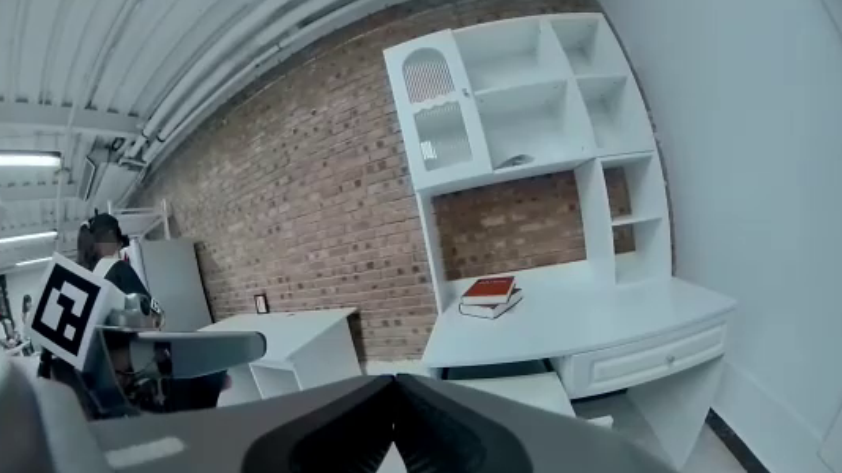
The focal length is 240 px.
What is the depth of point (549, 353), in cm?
50.7
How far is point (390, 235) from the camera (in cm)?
128.4
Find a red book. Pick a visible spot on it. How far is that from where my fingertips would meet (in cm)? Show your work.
Where the fingertips would meet: at (381, 368), depth ≈ 10.7 cm
Red book: at (492, 290), depth ≈ 85.0 cm
Forward = object depth - fingertip depth = 85.0 - 10.7 = 74.3 cm
Right of the fingertips ≈ 36.4 cm
Down from the fingertips ≈ 7.5 cm
Straight-line distance = √(forward² + right² + down²) = √(74.3² + 36.4² + 7.5²) = 83.1 cm
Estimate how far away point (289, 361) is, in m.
0.856
